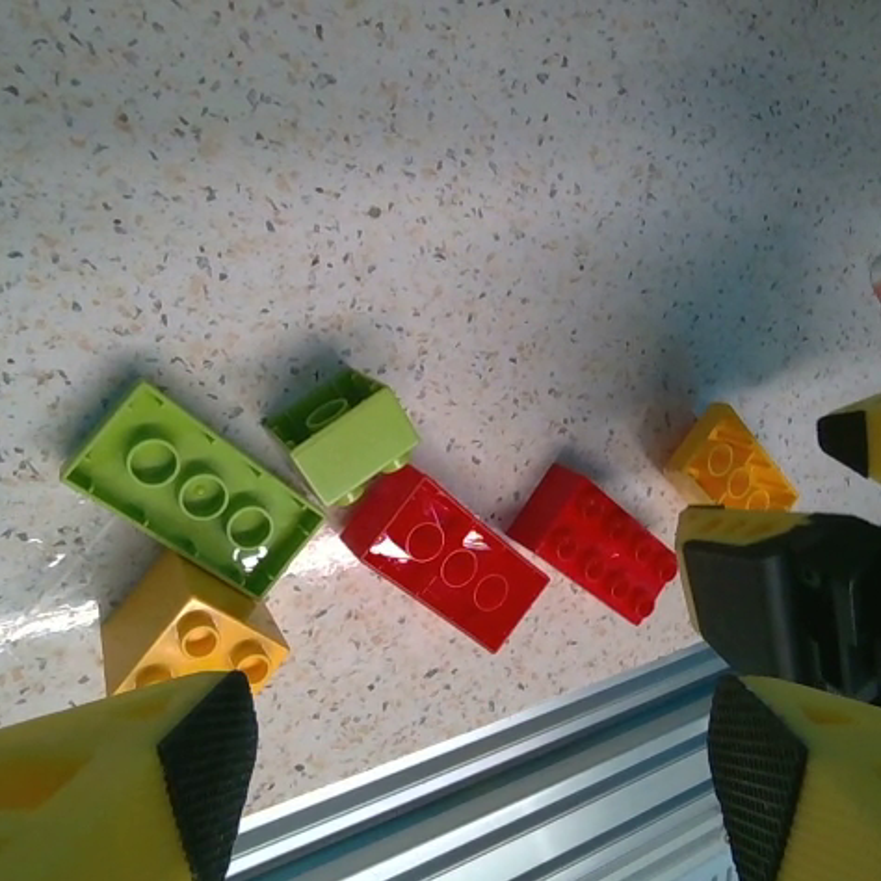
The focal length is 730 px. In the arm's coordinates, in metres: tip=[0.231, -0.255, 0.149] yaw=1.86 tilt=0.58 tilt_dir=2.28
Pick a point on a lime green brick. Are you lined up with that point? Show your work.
Lime green brick: at (194, 487)
Spot straight below the gripper: (248, 470)
Offset right in the picture ≈ -0.014 m
Offset up in the picture ≈ -0.003 m
Picture right, in the arm's axes = (cos(yaw), sin(yaw)) = (cos(1.86), sin(1.86)) = (-0.285, 0.958)
Picture up, in the arm's axes = (-sin(yaw), cos(yaw)) = (-0.958, -0.285)
Move = offset right · picture right + offset up · picture up = -0.014 · (-0.285, 0.958) + (-0.003) · (-0.958, -0.285) = (0.007, -0.013) m
Goal = tip + move = (0.231, -0.255) + (0.007, -0.013) = (0.238, -0.268) m
Length of the move = √(0.007² + (-0.013)²) = 0.015 m
Lined up (within 0.02 m)? 0.015 < 0.02, so yes
